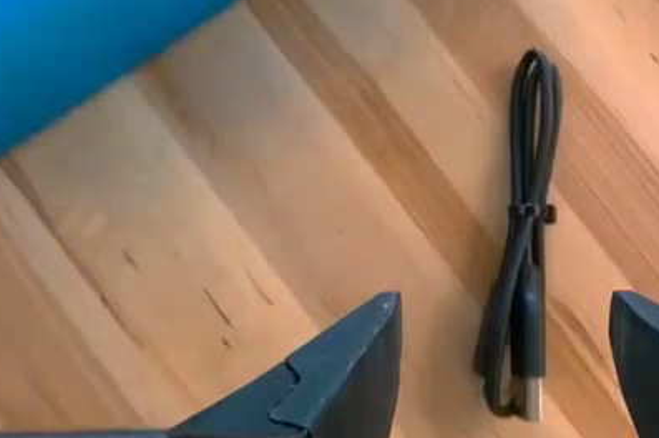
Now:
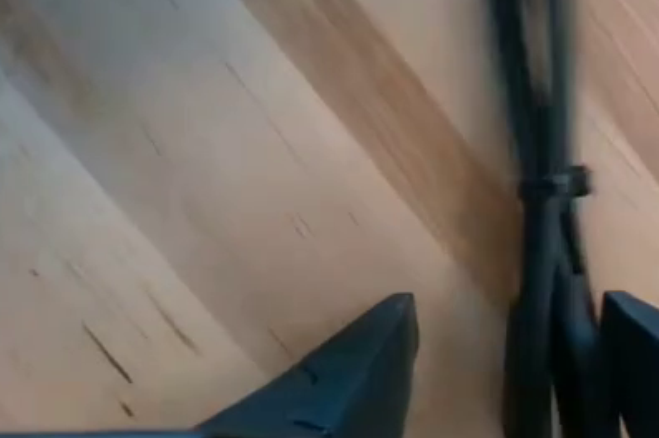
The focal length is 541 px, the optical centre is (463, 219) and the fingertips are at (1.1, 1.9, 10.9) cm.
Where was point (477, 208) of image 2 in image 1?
[459, 226]
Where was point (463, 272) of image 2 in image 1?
[448, 265]
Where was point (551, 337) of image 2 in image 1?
[512, 303]
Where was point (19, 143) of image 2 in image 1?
[175, 172]
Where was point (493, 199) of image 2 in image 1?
[470, 222]
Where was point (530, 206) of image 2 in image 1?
[513, 221]
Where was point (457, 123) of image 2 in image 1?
[447, 174]
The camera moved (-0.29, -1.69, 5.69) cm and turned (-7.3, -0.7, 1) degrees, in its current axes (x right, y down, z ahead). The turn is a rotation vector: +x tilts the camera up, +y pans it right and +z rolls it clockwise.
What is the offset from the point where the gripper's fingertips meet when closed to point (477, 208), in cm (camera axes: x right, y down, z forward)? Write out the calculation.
Match in image 1: (459, 226)
Lens distortion: small
With the camera's turn undone = (459, 226) rotated by (7.3, 0.7, -1) degrees = (465, 157)
Disparity in y = 157 - 208 = -51 px
Pixels from centre = 157 - 219 = -62 px
Depth = (focal length · move down - pixels from centre · move ahead) / disparity = (541 · (-1.69) - (-62) · 5.69) / (-51) = (-914.29 - (-352.78)) / (-51) = -561.51 / (-51) = 11.0 cm
Right of the camera = (x - centre x) · depth / focal length = (477 - 463) · 11.0 / 541 = 0.3 cm
Down from the camera = (y - centre y) · depth / focal length = (208 - 219) · 11.0 / 541 = -0.2 cm
From the fingertips = (right, down, depth) - fingertips = (0.3, -0.2, 11.0) - (1.1, 1.9, 10.9) = (-0.8, -2.1, 0.1) cm
Would closing now pinch that exact spot? no
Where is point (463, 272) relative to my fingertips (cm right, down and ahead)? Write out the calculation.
Match in image 1: (448, 265)
Lens distortion: small
With the camera's turn undone = (448, 265) rotated by (7.3, 0.7, -1) degrees = (455, 196)
Disparity in y = 196 - 272 = -76 px
Pixels from centre = 196 - 219 = -23 px
Depth = (focal length · move down - pixels from centre · move ahead) / disparity = (541 · (-1.69) - (-23) · 5.69) / (-76) = (-914.29 - (-130.87)) / (-76) = -783.42 / (-76) = 10.3 cm
Right of the camera = (x - centre x) · depth / focal length = (463 - 463) · 10.3 / 541 = 0.0 cm
Down from the camera = (y - centre y) · depth / focal length = (272 - 219) · 10.3 / 541 = 1.0 cm
From the fingertips = (right, down, depth) - fingertips = (0.0, 1.0, 10.3) - (1.1, 1.9, 10.9) = (-1.1, -0.9, -0.6) cm
Would closing now pinch that exact spot? yes
